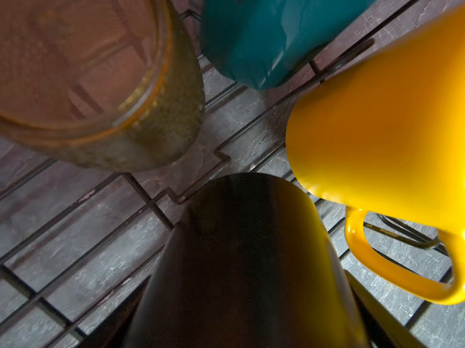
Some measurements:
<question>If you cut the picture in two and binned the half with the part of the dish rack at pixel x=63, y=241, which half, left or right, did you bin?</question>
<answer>left</answer>
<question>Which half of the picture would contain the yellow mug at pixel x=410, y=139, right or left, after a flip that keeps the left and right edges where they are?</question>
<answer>right</answer>
